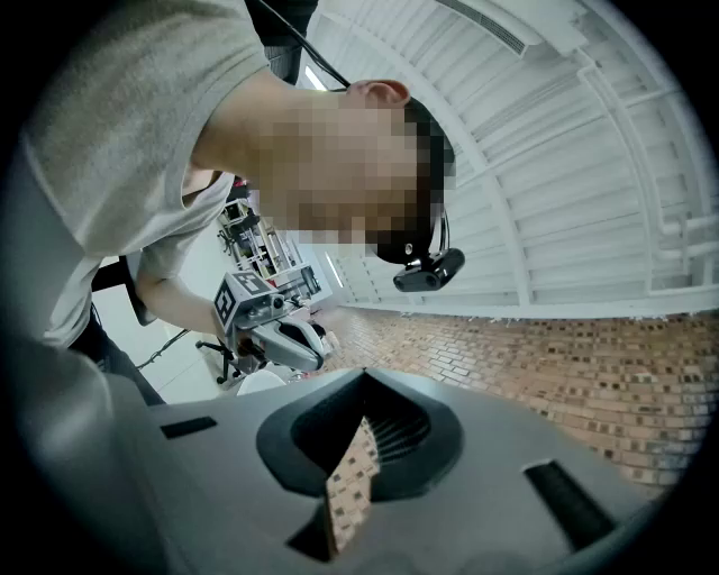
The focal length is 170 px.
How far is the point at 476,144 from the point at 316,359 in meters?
2.134

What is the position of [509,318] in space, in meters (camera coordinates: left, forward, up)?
(-1.365, 1.251, -0.311)

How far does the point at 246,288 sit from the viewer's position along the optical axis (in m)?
0.247

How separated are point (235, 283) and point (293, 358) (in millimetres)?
154

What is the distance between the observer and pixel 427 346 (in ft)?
5.029

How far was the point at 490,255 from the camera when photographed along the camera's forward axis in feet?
5.291

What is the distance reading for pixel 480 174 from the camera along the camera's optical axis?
1.270m

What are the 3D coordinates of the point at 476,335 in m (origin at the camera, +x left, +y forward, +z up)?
(-1.028, 1.303, -0.451)

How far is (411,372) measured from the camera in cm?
127.7

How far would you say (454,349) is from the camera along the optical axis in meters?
1.288

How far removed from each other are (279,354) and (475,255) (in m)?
2.181

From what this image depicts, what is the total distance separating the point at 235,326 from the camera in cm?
22.1

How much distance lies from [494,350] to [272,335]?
144.1cm

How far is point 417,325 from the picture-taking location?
2086 millimetres

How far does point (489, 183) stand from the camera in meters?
1.243

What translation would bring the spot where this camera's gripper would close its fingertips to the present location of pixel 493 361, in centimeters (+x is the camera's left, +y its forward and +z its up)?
(-93.2, 83.8, -48.2)

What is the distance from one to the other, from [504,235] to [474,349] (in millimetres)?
1126

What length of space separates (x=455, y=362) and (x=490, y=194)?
1557 mm

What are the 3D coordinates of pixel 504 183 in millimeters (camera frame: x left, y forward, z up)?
(-1349, 1159, 951)
